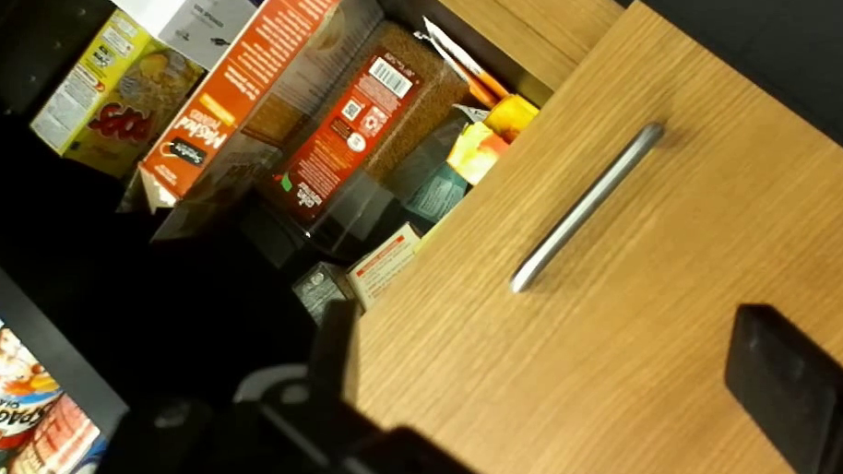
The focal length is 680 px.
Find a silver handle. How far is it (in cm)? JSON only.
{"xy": [647, 138], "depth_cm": 29.6}
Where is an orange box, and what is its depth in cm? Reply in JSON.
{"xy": [257, 97], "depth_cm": 48.5}
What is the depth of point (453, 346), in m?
0.338
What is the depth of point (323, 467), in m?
0.094
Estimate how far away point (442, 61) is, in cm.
51.3
